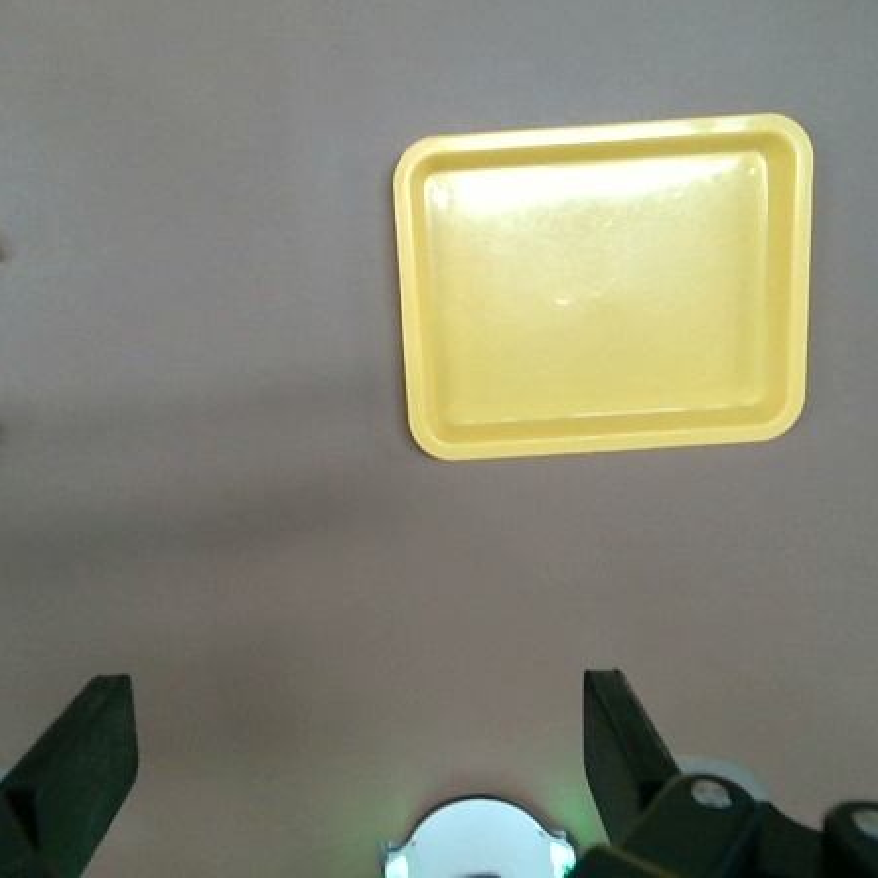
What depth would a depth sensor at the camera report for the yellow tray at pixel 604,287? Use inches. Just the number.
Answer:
25.5
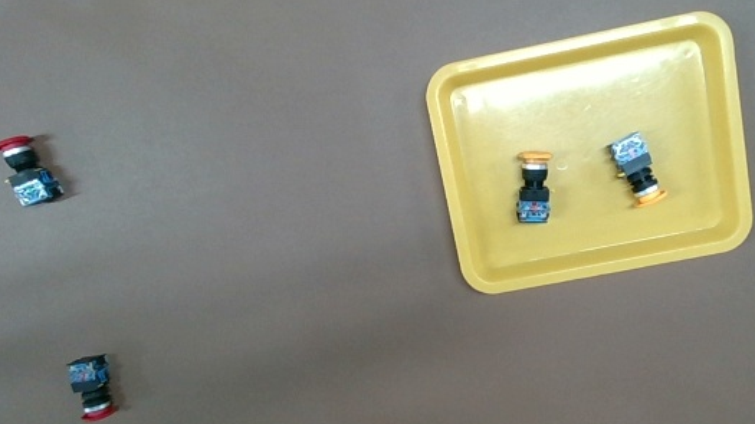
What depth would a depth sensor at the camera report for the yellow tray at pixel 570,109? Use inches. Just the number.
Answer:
25.0
